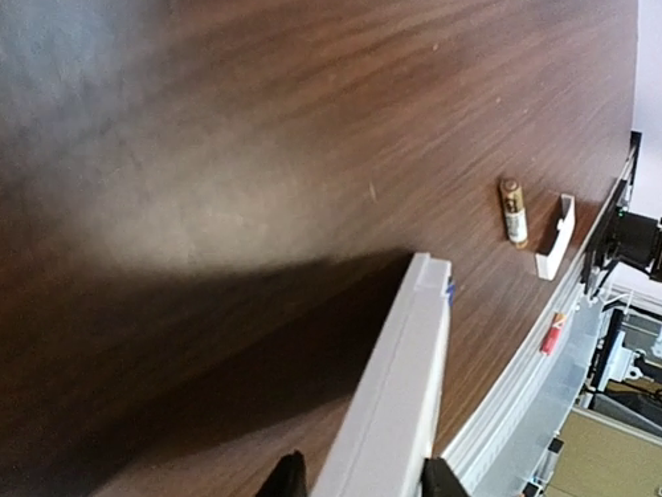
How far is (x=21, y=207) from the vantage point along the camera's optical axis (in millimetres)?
64

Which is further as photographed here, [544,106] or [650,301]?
[650,301]

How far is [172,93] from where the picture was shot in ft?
0.258

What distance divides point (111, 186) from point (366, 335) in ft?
0.327

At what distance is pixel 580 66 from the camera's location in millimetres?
263

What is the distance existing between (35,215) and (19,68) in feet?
0.082

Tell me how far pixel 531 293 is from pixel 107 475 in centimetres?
28.2

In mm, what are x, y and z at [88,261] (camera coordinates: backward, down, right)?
(-75, 3, -46)

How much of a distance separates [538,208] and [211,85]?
22.7 cm

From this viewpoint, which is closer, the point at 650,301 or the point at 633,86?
the point at 633,86

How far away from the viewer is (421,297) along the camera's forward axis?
0.130m

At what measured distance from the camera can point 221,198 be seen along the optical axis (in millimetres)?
94

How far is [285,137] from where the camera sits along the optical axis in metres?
0.102

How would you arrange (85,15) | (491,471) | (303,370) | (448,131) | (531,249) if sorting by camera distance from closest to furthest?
1. (85,15)
2. (303,370)
3. (448,131)
4. (531,249)
5. (491,471)

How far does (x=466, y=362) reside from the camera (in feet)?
0.762

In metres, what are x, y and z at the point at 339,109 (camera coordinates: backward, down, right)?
(-0.112, -0.036, 0.002)

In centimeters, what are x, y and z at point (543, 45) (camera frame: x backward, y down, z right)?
(-20.1, -10.8, 11.1)

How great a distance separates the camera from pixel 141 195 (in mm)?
80

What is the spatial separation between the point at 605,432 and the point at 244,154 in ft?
10.193

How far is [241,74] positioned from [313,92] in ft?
0.069

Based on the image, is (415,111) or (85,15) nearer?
(85,15)

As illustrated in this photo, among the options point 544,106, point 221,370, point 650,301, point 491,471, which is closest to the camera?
point 221,370

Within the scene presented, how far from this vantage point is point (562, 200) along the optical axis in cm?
29.3
